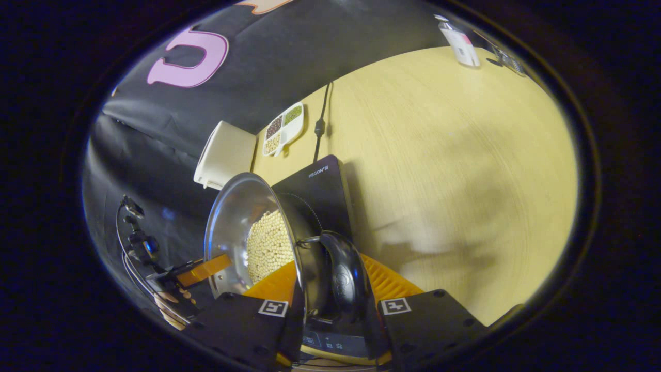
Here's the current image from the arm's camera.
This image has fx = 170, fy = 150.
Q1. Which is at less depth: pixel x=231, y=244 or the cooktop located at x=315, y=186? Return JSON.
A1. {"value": "cooktop located at x=315, y=186"}

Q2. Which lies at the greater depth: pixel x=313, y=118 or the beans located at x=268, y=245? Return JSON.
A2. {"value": "pixel x=313, y=118"}

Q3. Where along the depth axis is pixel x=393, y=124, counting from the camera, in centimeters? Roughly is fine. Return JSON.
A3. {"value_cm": 24}

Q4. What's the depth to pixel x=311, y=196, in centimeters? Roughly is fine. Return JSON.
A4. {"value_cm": 22}

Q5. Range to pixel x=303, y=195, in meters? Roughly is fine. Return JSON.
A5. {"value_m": 0.23}

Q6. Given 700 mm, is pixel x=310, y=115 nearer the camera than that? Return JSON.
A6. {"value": true}

